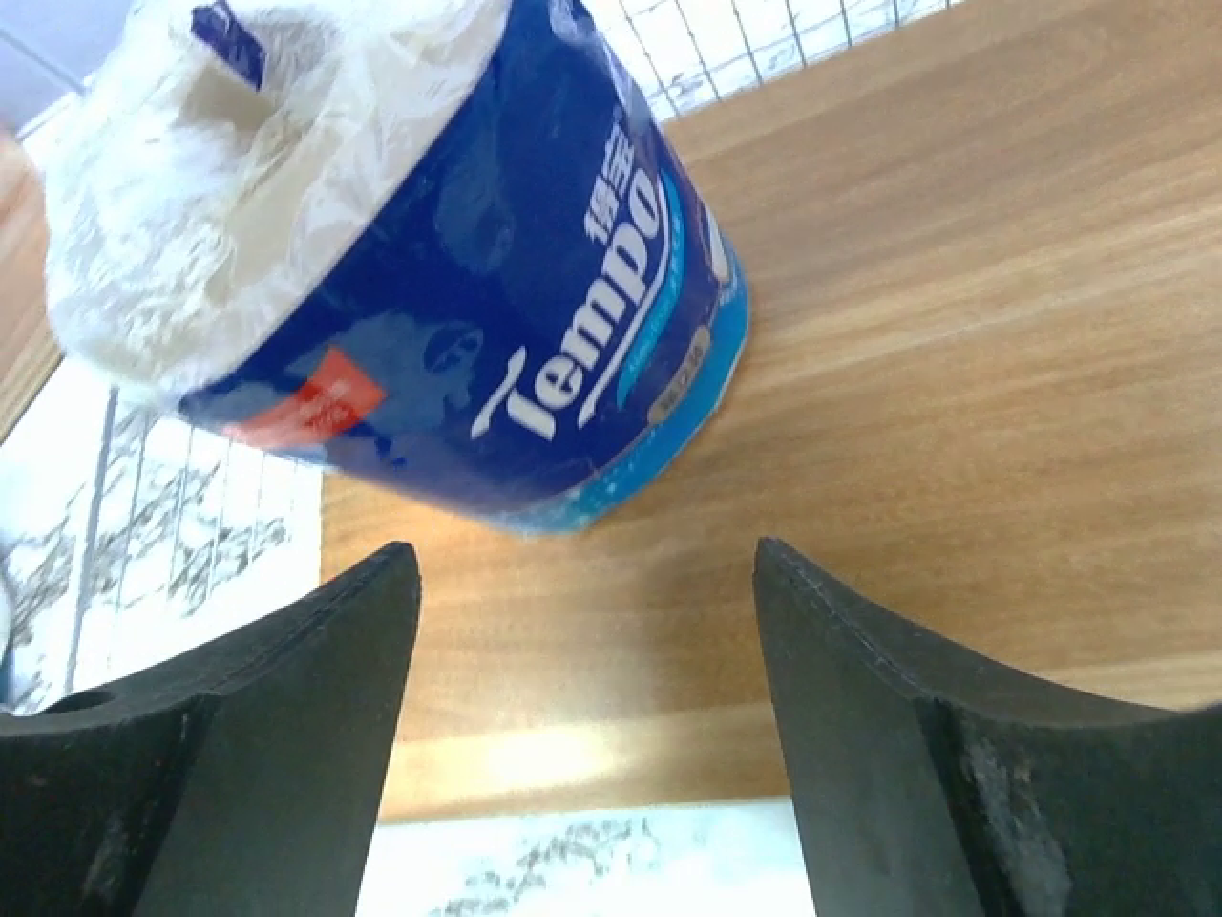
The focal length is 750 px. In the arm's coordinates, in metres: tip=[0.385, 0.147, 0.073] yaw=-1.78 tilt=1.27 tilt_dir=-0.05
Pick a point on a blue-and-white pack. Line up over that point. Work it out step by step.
Blue-and-white pack: at (440, 287)
Going straight down, the gripper lands at: (668, 597)
Offset right in the picture ≈ 0.006 m (as if seen from straight overhead; perspective puts the point's pixel left of the landing spot)
Offset up in the picture ≈ 0.028 m
Picture right, in the arm's axes = (cos(yaw), sin(yaw)) = (cos(-1.78), sin(-1.78)) = (-0.208, -0.978)
Picture up, in the arm's axes = (-sin(yaw), cos(yaw)) = (0.978, -0.208)
Move = offset right × picture right + offset up × picture up = 0.006 × (-0.208, -0.978) + 0.028 × (0.978, -0.208) = (0.026, -0.012) m
Target = tip + move = (0.385, 0.147) + (0.026, -0.012) = (0.411, 0.135) m
Length of the move = √(0.026² + (-0.012)²) = 0.029 m
Already lined up (within 0.02 m)? 0.029 ≥ 0.02, so no
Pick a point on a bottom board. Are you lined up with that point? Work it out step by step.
Bottom board: at (917, 381)
Going straight down, the gripper lands at: (668, 597)
Offset right in the picture ≈ 0.064 m
Offset up in the picture ≈ 0.044 m
Picture right, in the arm's axes = (cos(yaw), sin(yaw)) = (cos(-1.78), sin(-1.78)) = (-0.208, -0.978)
Picture up, in the arm's axes = (-sin(yaw), cos(yaw)) = (0.978, -0.208)
Move = offset right × picture right + offset up × picture up = 0.064 × (-0.208, -0.978) + 0.044 × (0.978, -0.208) = (0.030, -0.072) m
Target = tip + move = (0.385, 0.147) + (0.030, -0.072) = (0.415, 0.075) m
Length of the move = √(0.030² + (-0.072)²) = 0.078 m
Lined up (within 0.02 m)? 0.078 ≥ 0.02, so no
